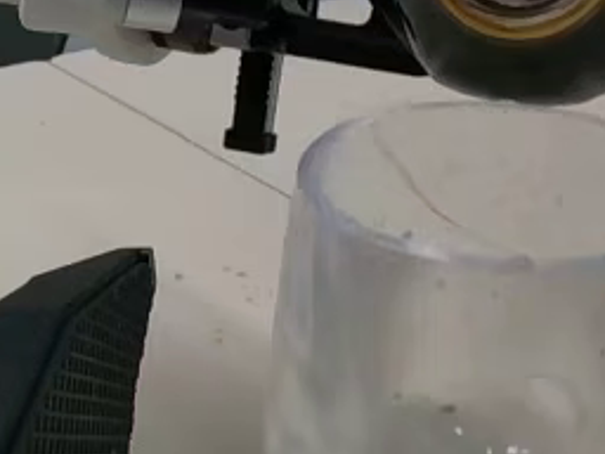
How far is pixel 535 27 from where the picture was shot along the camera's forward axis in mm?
141

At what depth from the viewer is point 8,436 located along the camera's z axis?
6.6 centimetres

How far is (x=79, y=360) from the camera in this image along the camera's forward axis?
0.080m

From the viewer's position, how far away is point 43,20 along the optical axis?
0.648ft

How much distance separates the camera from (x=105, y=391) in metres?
0.087

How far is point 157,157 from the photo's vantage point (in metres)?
0.566
